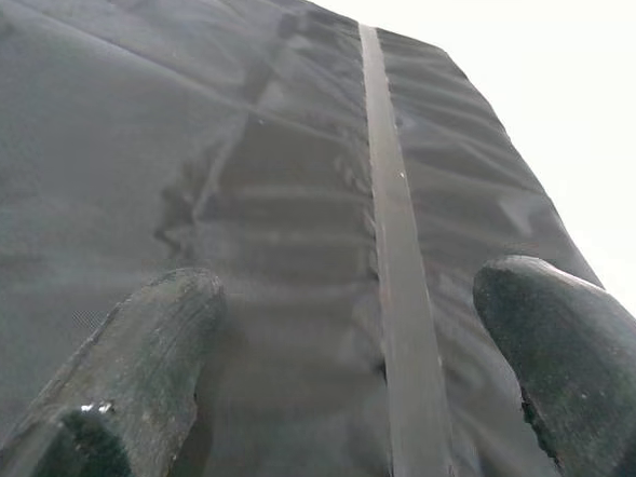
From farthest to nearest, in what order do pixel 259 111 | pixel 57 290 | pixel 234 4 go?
1. pixel 234 4
2. pixel 259 111
3. pixel 57 290

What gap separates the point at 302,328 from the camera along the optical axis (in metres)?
0.123

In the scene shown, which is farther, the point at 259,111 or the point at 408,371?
the point at 259,111

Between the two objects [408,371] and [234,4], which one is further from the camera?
[234,4]

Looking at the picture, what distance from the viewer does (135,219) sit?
0.136 metres

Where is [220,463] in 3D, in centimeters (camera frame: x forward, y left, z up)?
(9.2, 2.1, -4.8)

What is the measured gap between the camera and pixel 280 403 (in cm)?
10.5

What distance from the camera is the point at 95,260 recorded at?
120 mm

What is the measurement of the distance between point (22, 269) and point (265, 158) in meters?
0.098

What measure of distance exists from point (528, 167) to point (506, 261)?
0.198 m

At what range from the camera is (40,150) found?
14.1 centimetres

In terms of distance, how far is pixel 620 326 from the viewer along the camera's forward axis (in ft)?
0.215

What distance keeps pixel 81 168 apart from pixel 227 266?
0.059 meters

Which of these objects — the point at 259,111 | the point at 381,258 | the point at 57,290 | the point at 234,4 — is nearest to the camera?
the point at 57,290

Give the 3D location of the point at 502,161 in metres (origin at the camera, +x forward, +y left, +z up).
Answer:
(0.258, -0.109, 0.046)

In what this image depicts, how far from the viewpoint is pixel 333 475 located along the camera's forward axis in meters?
0.097

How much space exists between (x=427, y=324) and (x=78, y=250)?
0.344 feet

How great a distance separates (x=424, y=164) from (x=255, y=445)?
0.559ft

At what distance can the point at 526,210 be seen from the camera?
0.216 m

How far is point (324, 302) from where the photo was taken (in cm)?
13.3

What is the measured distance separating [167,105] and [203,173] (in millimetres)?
44

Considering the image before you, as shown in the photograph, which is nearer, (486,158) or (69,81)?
(69,81)

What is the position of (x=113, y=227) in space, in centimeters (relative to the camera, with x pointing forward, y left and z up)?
(13.1, 6.2, 0.3)
